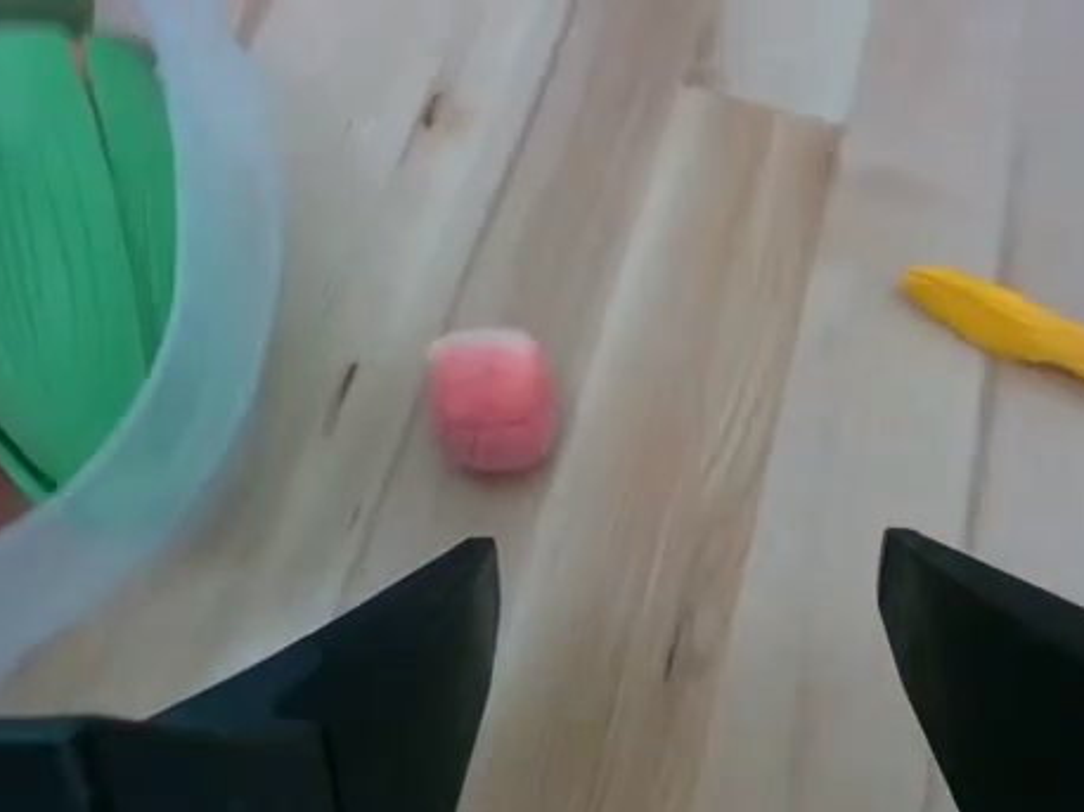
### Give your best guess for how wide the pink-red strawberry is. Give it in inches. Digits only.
1.0

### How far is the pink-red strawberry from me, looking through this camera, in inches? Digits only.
5.9

